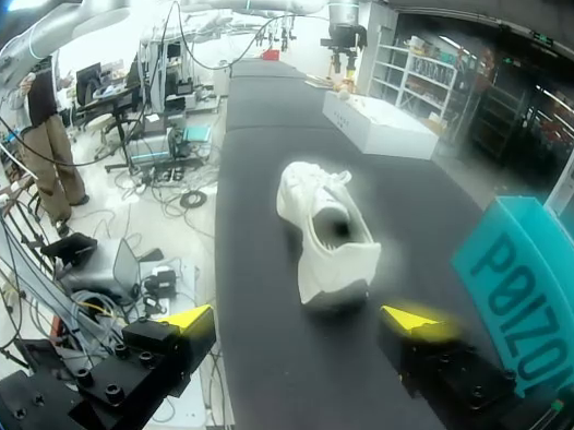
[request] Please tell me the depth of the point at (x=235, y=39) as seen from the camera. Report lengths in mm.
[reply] About 3222 millimetres.
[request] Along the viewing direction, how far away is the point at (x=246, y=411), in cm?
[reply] About 17.6 centimetres.
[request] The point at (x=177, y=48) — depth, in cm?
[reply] About 275.1 centimetres.
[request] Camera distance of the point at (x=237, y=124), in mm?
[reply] About 715 millimetres.
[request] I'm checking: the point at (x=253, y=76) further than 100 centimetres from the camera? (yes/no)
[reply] Yes.
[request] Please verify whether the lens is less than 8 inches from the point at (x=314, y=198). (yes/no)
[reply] No.
